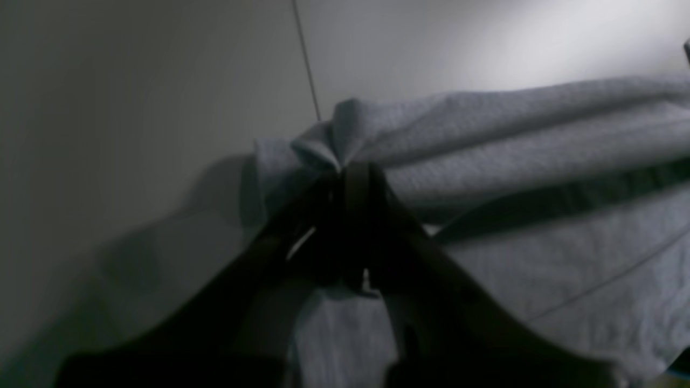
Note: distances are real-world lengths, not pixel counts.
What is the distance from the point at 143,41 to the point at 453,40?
170 millimetres

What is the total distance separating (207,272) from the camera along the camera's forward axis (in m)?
0.144

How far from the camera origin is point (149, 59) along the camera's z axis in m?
0.145

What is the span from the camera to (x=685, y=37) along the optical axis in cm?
22.3

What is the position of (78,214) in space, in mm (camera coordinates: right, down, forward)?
(-126, 8, 135)

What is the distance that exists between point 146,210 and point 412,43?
169 millimetres

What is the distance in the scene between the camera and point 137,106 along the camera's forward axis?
0.469 ft

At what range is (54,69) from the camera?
0.449 feet

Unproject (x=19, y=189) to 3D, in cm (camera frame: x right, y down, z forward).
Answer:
(-15.1, -0.3, 13.0)

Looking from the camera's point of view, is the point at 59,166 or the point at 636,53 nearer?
the point at 59,166

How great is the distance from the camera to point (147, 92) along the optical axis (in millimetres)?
144

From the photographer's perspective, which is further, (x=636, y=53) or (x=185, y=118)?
(x=636, y=53)

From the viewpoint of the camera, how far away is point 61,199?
13.3cm

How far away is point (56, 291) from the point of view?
0.427ft

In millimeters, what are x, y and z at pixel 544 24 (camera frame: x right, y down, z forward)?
(130, -115, 194)

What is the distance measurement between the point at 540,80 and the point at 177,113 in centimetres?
21.9

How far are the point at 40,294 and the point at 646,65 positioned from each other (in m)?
0.393

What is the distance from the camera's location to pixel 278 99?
157 mm

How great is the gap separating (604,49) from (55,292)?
0.353 metres

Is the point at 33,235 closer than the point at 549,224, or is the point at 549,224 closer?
the point at 33,235
